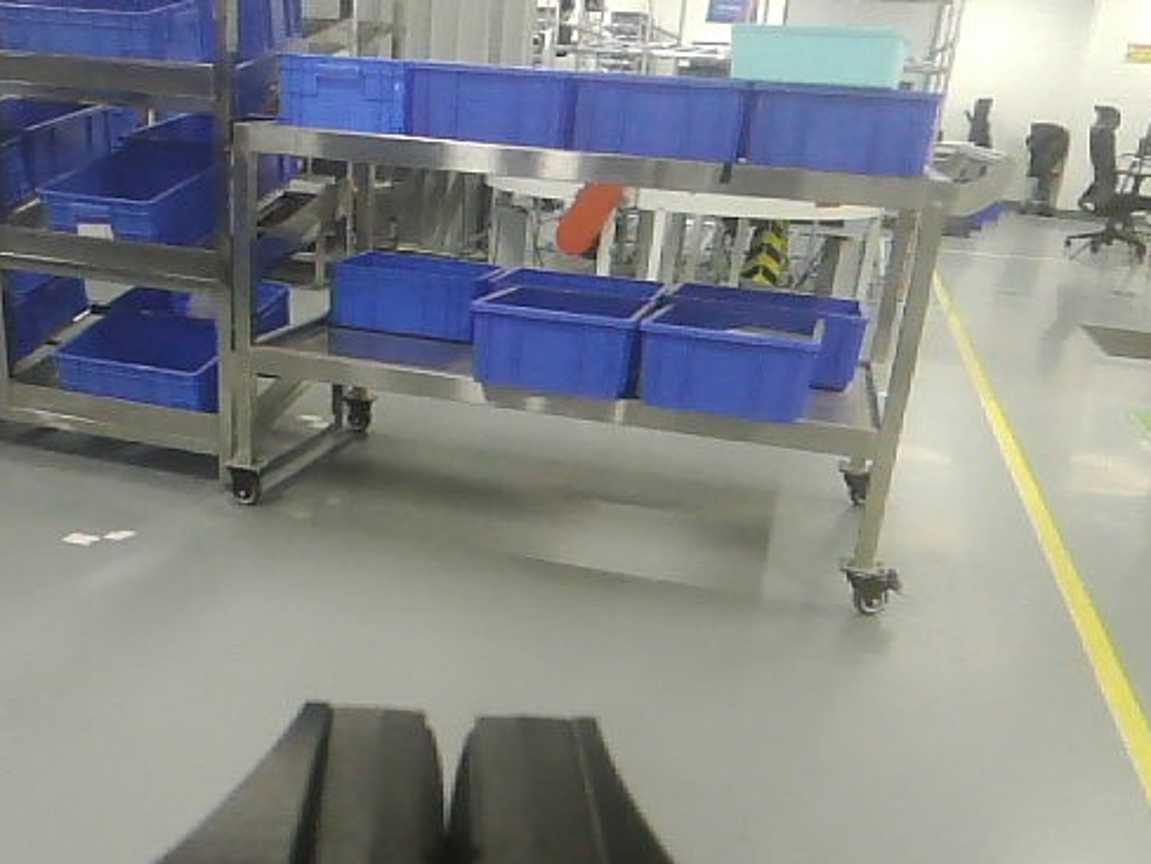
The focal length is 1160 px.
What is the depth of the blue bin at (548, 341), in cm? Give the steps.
Physical size ≈ 32.8 cm
Opposite edges: (477, 335), (637, 350)
Apparent size = √((637 - 477)² + (350 - 335)²) = 161 px
Depth = focal length × physical size / apparent size = 1160 × 32.8 / 161 = 236.3 cm
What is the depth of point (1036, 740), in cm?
204.8
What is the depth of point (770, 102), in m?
2.17
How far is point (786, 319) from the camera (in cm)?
265.8
